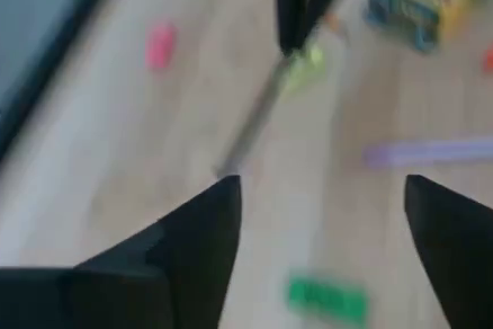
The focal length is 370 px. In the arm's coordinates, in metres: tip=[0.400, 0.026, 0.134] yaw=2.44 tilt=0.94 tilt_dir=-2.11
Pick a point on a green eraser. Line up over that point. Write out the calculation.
Green eraser: pixel (330, 299)
Going straight down, the gripper lands at: (357, 280)
Error right in the picture ≈ -0.017 m
Error up in the picture ≈ -0.011 m
Picture right, in the arm's axes = (cos(yaw), sin(yaw)) = (cos(2.44), sin(2.44)) = (-0.764, 0.645)
Picture up, in the arm's axes = (-sin(yaw), cos(yaw)) = (-0.645, -0.764)
Move = error right × picture right + error up × picture up = -0.017 × (-0.764, 0.645) + (-0.011) × (-0.645, -0.764) = (0.020, -0.003) m
Target = tip + move = (0.400, 0.026) + (0.020, -0.003) = (0.420, 0.023) m
Length of the move = √(0.020² + (-0.003)²) = 0.02022 m
Already lined up (within 0.02 m)? 0.02022 ≥ 0.02, so no
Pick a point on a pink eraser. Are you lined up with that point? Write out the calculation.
Pink eraser: pixel (160, 43)
Going straight down, the gripper lands at: (357, 280)
Error right in the picture ≈ -0.173 m
Error up in the picture ≈ 0.227 m
Picture right, in the arm's axes = (cos(yaw), sin(yaw)) = (cos(2.44), sin(2.44)) = (-0.764, 0.645)
Picture up, in the arm's axes = (-sin(yaw), cos(yaw)) = (-0.645, -0.764)
Move = error right × picture right + error up × picture up = -0.173 × (-0.764, 0.645) + 0.227 × (-0.645, -0.764) = (-0.014, -0.285) m
Target = tip + move = (0.400, 0.026) + (-0.014, -0.285) = (0.386, -0.259) m
Length of the move = √((-0.014)² + (-0.285)²) = 0.285 m
Lined up (within 0.02 m)? 0.285 ≥ 0.02, so no
